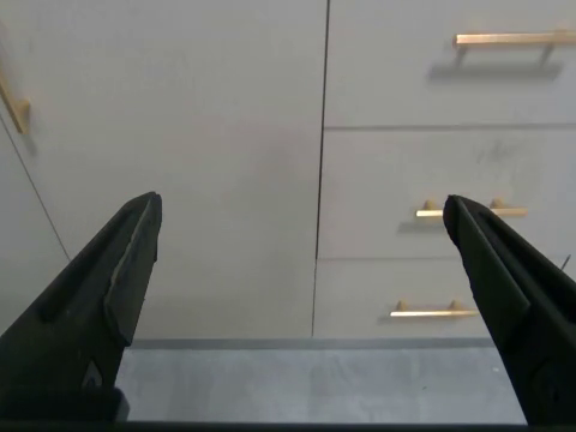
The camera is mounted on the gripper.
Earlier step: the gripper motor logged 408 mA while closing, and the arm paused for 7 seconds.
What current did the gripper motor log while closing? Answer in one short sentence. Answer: The gripper motor logged 408 mA while closing.
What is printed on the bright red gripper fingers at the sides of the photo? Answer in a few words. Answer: The fingers are black, not red.
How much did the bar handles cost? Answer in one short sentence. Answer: The photo can't tell what the handles cost.
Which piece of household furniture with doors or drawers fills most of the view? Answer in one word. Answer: Cabinet
Find the distance between the drawer fronts at x=471, y=168 and the camera. I need it in millimeters. Answer: 482
